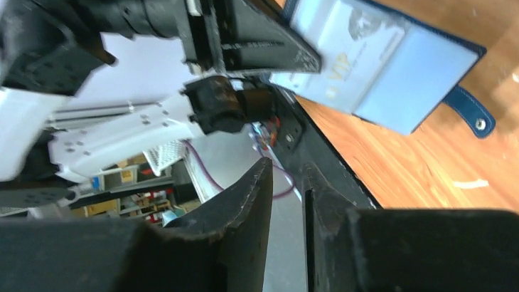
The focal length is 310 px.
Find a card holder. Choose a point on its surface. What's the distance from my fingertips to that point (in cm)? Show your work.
Where the fingertips would meet: at (286, 165), depth ≈ 14.9 cm
Card holder: at (396, 63), depth ≈ 23.9 cm
Forward = object depth − fingertip depth = 23.9 − 14.9 = 9.0 cm
Right of the fingertips ≈ 8.3 cm
Down from the fingertips ≈ -6.8 cm
Straight-line distance = √(forward² + right² + down²) = √(9.0² + 8.3² + (-6.8)²) = 14.0 cm
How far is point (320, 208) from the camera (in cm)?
8.6
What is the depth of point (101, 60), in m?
0.26
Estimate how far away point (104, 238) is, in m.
0.03
